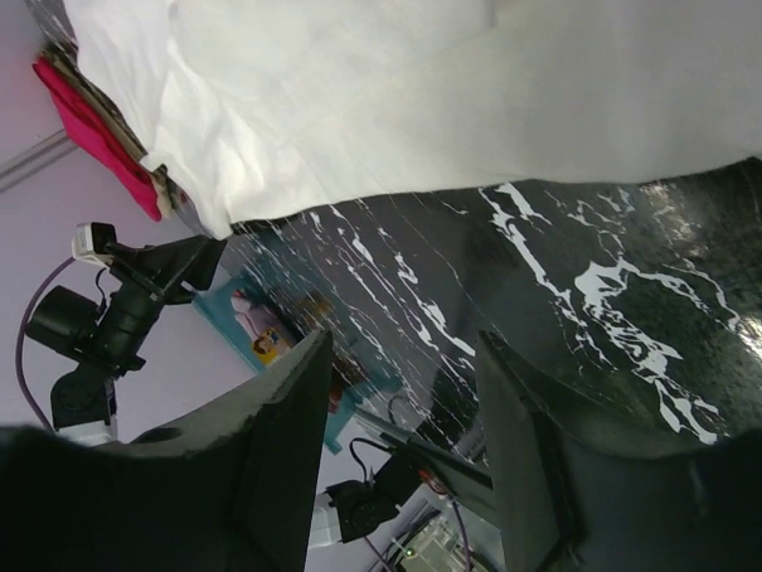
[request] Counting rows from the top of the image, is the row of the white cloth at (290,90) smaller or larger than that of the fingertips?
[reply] Smaller.
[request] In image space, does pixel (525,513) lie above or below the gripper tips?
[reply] Below.
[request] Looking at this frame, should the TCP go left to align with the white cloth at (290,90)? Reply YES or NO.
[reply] YES
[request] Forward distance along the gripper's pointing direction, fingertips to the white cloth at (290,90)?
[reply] 0.102 m forward.
